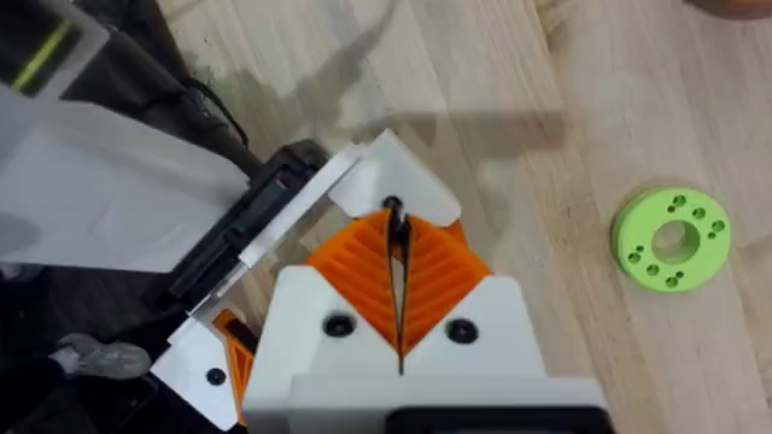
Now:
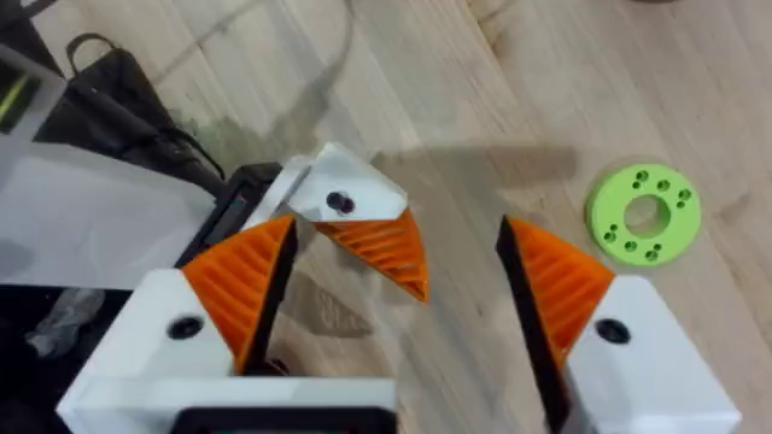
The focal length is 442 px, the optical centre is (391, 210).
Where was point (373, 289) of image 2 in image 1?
hidden
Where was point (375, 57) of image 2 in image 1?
[419, 28]
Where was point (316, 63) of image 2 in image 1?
[354, 25]
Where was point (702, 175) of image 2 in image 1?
[738, 207]
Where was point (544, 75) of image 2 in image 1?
[597, 77]
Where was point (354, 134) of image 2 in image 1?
[383, 109]
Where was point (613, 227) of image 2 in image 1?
[639, 248]
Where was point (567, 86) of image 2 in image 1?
[618, 93]
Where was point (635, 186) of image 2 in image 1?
[669, 209]
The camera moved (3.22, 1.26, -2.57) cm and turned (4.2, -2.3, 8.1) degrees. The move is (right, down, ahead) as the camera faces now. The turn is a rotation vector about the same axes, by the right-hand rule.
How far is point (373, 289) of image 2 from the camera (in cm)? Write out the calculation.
Same point in image 1: hidden, so can't triangulate
Depth by eye ≈ 42.0 cm
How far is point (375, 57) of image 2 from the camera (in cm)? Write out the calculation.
Same point in image 1: (419, 28)
Lens distortion: small
Corrected for the turn = (419, 28) rotated by (-4.2, 2.3, -8.1) degrees = (413, 61)
Disparity in x = 413 − 375 = 38 px
Pixels from centre = 413 − 391 = 22 px
Depth = (focal length × move right − pixels from centre × move ahead) / disparity = (442 × 3.22 − 22 × (-2.57)) / 38 = (1423.24 − (-56.54)) / 38 = 1479.78 / 38 = 38.9 cm
